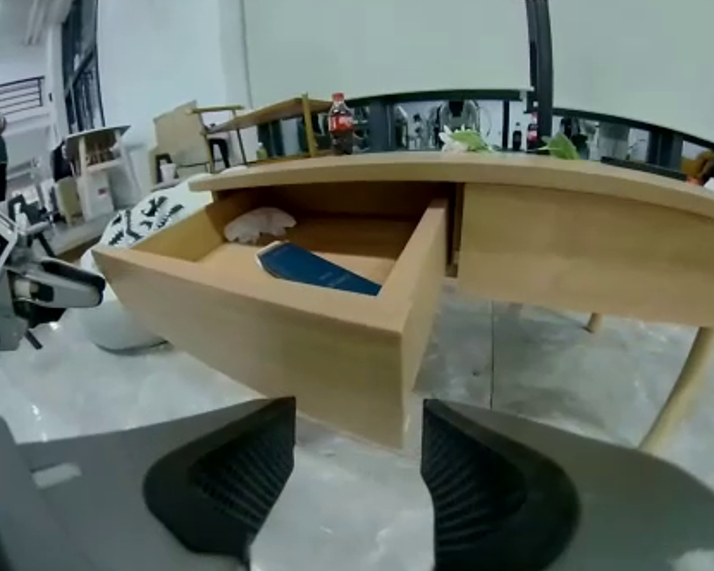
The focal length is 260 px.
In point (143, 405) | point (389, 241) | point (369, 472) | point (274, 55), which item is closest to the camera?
point (389, 241)

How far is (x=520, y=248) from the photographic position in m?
0.21

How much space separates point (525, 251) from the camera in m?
0.21

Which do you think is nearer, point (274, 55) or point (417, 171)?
point (417, 171)

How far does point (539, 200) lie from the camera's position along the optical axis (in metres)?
0.17

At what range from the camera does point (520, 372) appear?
1.687 feet

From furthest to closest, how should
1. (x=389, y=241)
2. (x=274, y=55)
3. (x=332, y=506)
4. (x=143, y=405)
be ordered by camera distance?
(x=274, y=55), (x=143, y=405), (x=332, y=506), (x=389, y=241)

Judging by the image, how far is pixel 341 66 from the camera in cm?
117.4

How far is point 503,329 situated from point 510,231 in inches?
20.55

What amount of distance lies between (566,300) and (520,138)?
160.2cm

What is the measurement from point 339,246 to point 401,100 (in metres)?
1.38

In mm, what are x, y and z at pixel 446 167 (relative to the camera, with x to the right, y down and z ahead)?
(70, -92, 187)

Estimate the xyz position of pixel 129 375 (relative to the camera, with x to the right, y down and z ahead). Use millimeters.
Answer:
(-619, 255, 568)

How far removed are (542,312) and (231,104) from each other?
6.456 feet

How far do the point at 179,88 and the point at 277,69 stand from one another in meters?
0.84

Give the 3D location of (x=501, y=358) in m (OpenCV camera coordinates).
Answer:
(0.335, 0.174, 0.555)

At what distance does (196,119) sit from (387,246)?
202.9 centimetres

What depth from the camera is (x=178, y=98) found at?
1.48 metres

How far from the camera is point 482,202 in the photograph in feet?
0.65

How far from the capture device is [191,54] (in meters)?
1.24

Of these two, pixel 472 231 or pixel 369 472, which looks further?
pixel 369 472

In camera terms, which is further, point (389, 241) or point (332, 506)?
point (332, 506)

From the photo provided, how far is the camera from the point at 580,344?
0.54 metres
